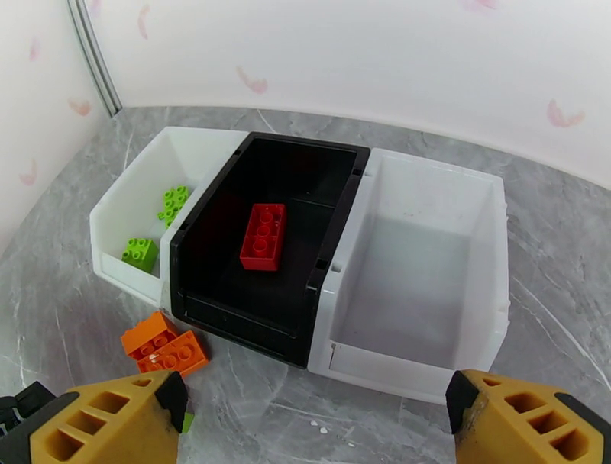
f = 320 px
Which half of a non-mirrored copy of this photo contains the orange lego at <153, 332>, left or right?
left
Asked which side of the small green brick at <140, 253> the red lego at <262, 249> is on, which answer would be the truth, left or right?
right
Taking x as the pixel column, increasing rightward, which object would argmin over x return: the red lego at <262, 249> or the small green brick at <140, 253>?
the small green brick
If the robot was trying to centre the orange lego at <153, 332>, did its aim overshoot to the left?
no
